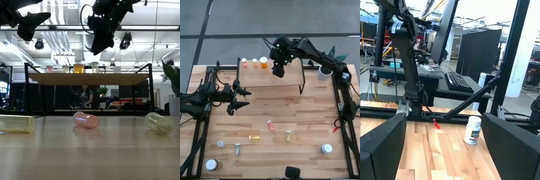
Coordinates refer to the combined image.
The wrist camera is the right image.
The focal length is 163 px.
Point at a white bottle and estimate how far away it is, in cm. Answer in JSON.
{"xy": [473, 130], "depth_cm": 56.9}
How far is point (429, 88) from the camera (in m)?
0.972
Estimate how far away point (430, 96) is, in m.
0.986
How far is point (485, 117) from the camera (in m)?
0.101
